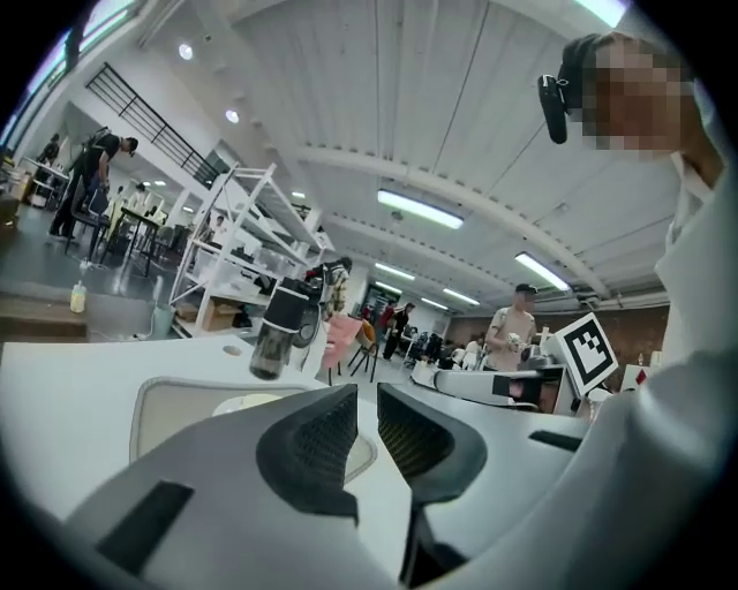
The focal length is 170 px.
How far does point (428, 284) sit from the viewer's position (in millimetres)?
4736

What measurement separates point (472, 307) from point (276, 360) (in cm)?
551.5

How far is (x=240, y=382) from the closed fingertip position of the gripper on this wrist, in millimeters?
370

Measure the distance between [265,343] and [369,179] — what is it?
2812 millimetres

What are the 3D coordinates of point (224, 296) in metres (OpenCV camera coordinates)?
(-1.401, -0.008, 1.439)

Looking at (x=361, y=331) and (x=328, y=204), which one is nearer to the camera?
(x=361, y=331)

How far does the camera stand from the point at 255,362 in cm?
35.9

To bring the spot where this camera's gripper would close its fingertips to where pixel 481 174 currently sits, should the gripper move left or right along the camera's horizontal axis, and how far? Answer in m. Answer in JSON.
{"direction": "right", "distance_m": 1.297}

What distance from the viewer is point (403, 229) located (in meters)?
3.517

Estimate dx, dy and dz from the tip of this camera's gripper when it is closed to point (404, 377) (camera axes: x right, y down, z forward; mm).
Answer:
(807, 1706, 3491)

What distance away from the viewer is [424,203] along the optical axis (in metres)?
2.049

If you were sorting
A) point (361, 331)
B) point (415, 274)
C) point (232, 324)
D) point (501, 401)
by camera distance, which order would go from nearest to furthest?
point (501, 401), point (232, 324), point (361, 331), point (415, 274)

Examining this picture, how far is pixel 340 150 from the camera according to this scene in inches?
77.18

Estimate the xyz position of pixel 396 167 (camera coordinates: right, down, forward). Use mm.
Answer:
(362, -1625, 1871)

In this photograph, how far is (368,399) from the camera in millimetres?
2055

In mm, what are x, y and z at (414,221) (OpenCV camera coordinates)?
(885, -1417, 3050)

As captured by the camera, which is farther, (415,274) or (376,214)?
(415,274)

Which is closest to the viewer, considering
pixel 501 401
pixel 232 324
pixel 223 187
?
pixel 501 401

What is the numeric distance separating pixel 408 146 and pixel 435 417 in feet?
7.895

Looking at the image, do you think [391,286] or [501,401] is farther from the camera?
[391,286]

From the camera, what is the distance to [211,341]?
15.56 inches

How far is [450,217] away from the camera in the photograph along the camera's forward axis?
2.030 meters

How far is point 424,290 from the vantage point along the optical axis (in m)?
4.821

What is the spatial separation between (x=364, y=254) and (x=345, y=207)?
1.607 m

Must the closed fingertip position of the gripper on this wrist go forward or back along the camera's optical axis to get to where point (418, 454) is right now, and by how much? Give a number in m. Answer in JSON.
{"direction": "back", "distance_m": 0.040}

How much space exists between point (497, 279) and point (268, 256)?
4.729m

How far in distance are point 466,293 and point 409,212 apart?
3177mm
